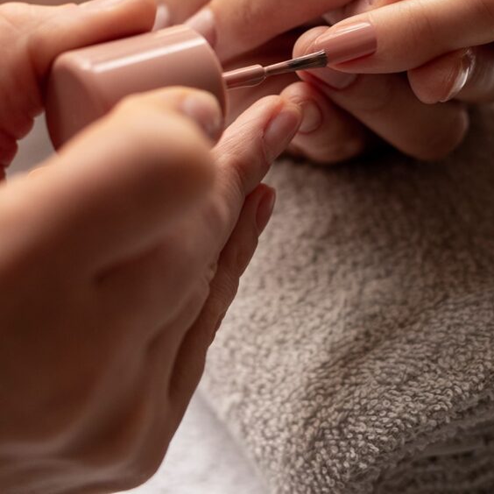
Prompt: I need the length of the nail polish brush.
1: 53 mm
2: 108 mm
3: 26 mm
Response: 1

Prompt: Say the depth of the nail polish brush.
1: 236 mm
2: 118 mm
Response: 1

